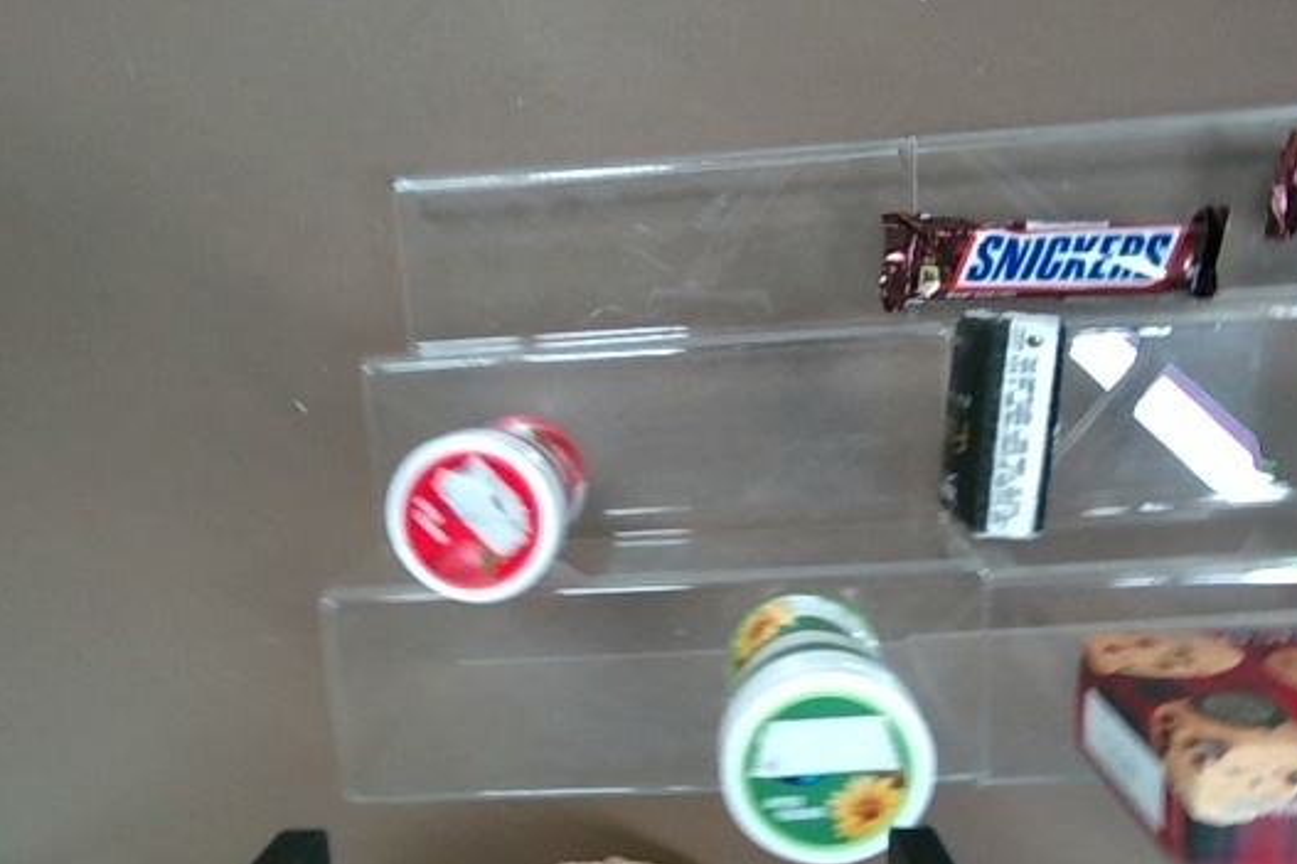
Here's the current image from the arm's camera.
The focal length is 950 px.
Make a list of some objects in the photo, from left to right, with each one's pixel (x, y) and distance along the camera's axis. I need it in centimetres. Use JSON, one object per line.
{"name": "red white lidded jar", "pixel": [478, 515], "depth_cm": 30.2}
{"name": "Snickers bar", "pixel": [926, 259], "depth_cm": 40.7}
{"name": "black box", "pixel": [1005, 372], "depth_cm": 31.3}

